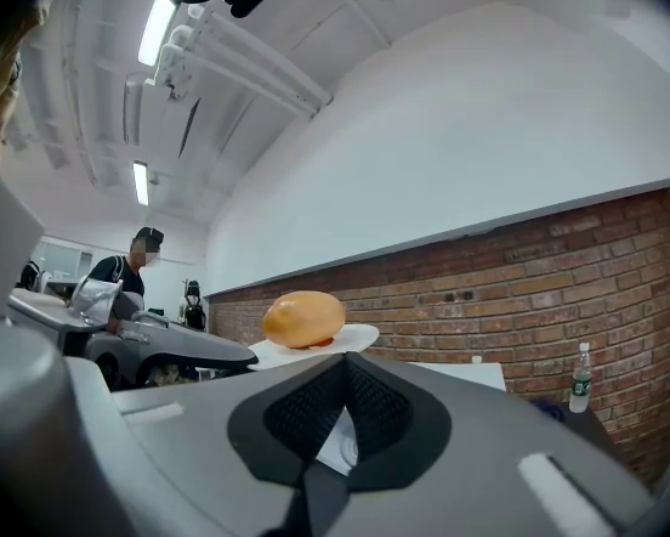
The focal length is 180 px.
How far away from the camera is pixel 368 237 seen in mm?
764

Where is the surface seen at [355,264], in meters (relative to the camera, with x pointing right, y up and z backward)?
(0.106, 0.023, -0.963)

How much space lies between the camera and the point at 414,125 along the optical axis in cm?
64.7

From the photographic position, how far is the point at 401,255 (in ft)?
2.572

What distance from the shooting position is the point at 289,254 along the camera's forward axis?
1.178 m

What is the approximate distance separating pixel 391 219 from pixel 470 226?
0.299 meters

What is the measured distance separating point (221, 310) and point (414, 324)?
9.782ft

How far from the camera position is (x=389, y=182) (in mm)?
717

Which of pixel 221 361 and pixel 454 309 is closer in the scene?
pixel 221 361

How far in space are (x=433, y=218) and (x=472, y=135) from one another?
0.369 m

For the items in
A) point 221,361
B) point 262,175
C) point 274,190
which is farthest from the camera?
point 262,175

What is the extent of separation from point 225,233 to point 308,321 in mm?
2938

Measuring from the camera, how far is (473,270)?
568 millimetres

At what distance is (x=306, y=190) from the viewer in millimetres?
1144

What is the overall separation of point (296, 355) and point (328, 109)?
5.423 feet

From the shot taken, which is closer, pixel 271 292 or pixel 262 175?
pixel 271 292

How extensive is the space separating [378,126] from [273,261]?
1.099 meters

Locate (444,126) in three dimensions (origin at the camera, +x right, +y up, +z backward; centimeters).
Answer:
(44.1, 57.8, -54.8)

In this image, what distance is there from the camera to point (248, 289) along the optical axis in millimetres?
1940

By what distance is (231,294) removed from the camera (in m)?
2.382

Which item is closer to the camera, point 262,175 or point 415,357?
point 415,357

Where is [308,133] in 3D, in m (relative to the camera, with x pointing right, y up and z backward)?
(-0.229, 1.104, -1.278)

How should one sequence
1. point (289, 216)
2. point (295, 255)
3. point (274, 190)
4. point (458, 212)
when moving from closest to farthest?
point (458, 212) → point (295, 255) → point (289, 216) → point (274, 190)
